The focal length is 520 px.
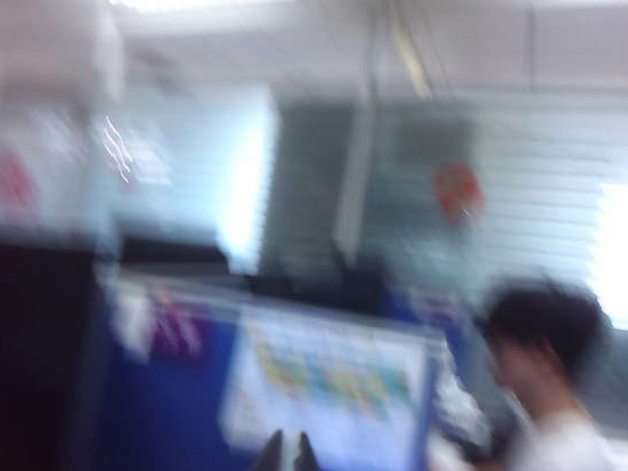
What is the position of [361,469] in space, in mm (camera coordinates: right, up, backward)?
(71, -346, -771)

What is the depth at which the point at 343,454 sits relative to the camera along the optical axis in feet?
2.556

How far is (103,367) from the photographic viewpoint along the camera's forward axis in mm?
898

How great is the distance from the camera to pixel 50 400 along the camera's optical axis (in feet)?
2.848

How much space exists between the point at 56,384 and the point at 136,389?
0.415 ft

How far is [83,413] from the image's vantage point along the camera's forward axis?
903 millimetres

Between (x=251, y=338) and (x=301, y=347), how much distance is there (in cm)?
8.4

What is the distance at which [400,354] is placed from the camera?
0.763 meters

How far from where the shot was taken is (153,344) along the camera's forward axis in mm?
874

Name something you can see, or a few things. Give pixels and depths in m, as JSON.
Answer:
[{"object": "colourful sheet", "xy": [325, 395], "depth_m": 0.791}]

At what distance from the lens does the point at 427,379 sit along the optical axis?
750mm

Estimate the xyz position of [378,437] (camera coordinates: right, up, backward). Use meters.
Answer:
(0.096, -0.298, -0.766)

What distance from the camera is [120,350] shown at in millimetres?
891

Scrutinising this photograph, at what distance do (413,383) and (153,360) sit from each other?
0.426m

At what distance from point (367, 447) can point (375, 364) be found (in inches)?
4.81
